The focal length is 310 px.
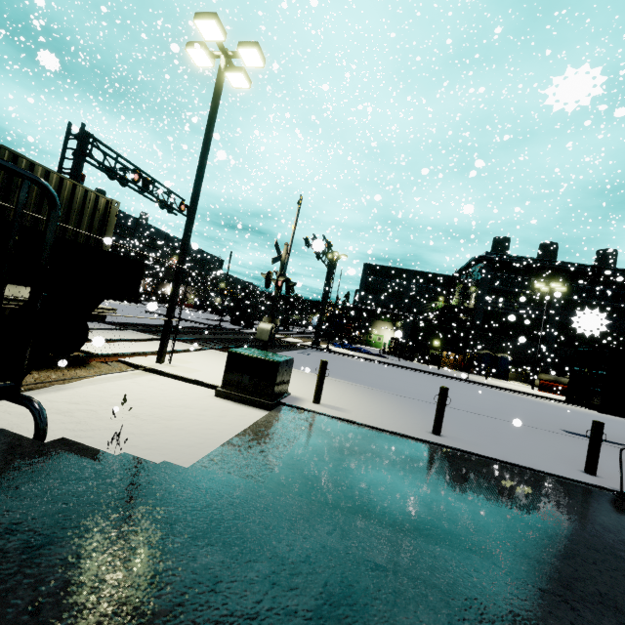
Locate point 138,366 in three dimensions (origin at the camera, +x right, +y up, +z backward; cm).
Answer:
(-489, -152, -876)

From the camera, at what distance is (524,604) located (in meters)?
1.19

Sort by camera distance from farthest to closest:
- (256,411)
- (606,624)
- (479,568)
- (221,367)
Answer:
(221,367), (256,411), (479,568), (606,624)

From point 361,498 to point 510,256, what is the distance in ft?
139

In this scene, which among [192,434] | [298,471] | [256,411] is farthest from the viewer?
[256,411]

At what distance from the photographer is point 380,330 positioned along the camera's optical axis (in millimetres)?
56500

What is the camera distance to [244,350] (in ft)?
26.7

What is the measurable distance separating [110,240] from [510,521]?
714 cm

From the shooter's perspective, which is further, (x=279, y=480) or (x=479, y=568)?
(x=279, y=480)

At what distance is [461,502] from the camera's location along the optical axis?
4.55m

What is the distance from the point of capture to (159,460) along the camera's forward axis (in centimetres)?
422

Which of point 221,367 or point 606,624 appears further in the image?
point 221,367

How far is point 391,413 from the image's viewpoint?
887 cm

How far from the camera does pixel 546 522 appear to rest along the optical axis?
4438 mm

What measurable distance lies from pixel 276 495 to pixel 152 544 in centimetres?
243

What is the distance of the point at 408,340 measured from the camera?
39875mm

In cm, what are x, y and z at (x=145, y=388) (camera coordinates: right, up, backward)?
(-387, -175, -723)

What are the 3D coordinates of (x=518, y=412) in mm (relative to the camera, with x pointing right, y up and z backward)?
(10119, -4927, -15383)

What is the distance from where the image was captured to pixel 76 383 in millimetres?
6648

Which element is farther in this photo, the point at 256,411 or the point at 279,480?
the point at 256,411

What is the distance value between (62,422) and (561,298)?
45.9 metres

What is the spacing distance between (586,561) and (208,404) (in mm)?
6490

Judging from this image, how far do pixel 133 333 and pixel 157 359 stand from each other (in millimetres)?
6301
